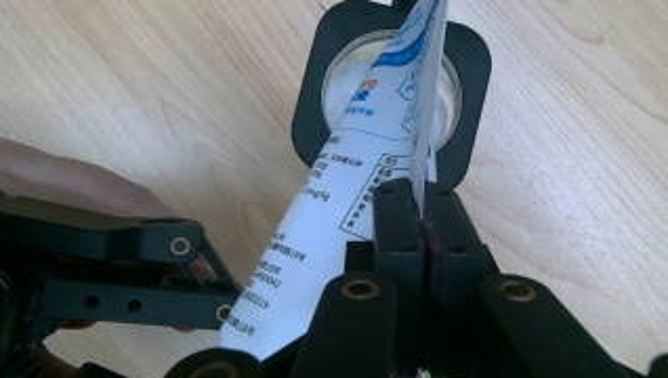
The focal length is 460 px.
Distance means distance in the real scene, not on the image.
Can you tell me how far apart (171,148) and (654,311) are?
29.7 cm

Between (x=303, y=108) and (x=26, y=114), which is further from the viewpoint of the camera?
(x=26, y=114)

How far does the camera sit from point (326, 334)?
6.3cm

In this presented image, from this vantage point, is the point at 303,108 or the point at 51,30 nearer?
the point at 303,108

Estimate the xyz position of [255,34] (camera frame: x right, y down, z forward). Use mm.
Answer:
(-45, -89, 271)

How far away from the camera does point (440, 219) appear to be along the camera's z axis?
9.2cm

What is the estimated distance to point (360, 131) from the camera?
139mm

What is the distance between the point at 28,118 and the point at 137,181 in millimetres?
72

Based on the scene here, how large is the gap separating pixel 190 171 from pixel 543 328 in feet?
0.775

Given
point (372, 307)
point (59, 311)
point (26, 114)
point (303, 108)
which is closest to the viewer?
point (372, 307)

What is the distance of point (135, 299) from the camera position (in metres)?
0.108

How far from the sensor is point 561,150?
257mm

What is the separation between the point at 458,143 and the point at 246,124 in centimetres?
13.4

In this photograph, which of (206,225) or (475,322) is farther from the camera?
(206,225)

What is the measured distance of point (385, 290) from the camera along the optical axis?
0.073 meters

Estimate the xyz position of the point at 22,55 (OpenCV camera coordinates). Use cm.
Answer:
(-17.8, -7.6, 27.8)

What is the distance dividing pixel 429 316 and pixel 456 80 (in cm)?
12.5

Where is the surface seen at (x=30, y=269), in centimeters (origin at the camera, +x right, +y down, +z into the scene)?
(-6.5, 1.7, 10.2)

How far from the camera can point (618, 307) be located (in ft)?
0.821

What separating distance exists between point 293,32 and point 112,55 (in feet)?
0.343

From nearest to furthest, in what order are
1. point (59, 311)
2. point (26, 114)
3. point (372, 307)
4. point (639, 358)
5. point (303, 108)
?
point (372, 307) < point (59, 311) < point (303, 108) < point (639, 358) < point (26, 114)

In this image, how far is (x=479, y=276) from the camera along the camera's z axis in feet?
0.257

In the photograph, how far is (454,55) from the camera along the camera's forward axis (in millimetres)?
182
